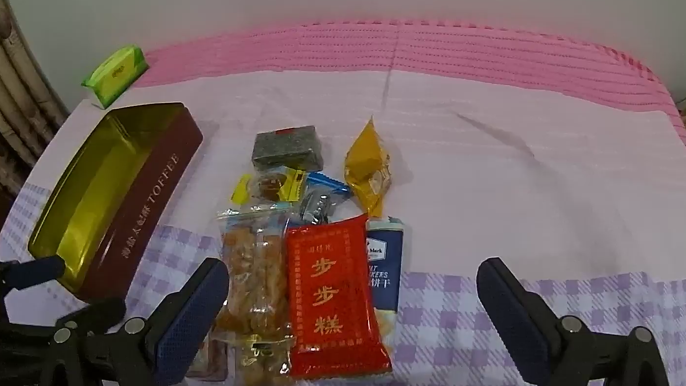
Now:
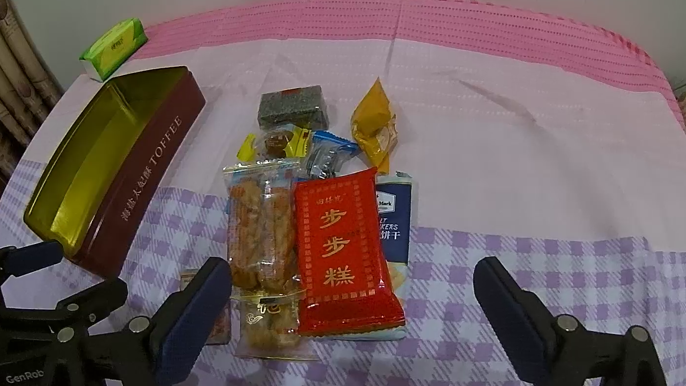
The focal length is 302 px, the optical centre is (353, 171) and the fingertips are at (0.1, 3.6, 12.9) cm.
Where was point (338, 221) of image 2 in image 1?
[328, 270]
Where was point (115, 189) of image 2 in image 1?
[116, 225]
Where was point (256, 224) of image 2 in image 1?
[248, 272]
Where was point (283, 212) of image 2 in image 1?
[274, 261]
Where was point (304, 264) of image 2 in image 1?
[295, 311]
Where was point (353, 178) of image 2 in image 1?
[344, 226]
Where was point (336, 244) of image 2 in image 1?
[326, 293]
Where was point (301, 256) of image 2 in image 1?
[293, 304]
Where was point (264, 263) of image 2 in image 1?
[256, 310]
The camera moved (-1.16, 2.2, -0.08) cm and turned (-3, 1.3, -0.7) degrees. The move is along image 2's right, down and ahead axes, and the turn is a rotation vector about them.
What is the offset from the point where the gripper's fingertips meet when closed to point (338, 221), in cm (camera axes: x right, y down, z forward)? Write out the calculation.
Match in image 1: (328, 270)
Lens distortion: too large to triangulate
Depth ≈ 19.3 cm
Right of the camera = (x − centre x) × depth / focal length = (338 − 353) × 19.3 / 302 = -1.0 cm
Down from the camera = (y − centre y) × depth / focal length = (221 − 171) × 19.3 / 302 = 3.2 cm
From the fingertips = (right, down, depth) − fingertips = (-1.0, 3.2, 19.3) − (0.1, 3.6, 12.9) = (-1.1, -0.4, 6.4) cm
Is that point where the fingertips would close? no
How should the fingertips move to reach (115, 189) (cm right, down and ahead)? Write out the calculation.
Match in image 1: (116, 225)
Lens distortion: too large to triangulate
Depth ≈ 20.1 cm
Right of the camera ≈ -20.6 cm
Down from the camera ≈ 1.6 cm
From the fingertips = (right, down, depth) − fingertips = (-20.6, 1.6, 20.1) − (0.1, 3.6, 12.9) = (-20.7, -2.0, 7.2) cm
Is that point where the fingertips would close? no
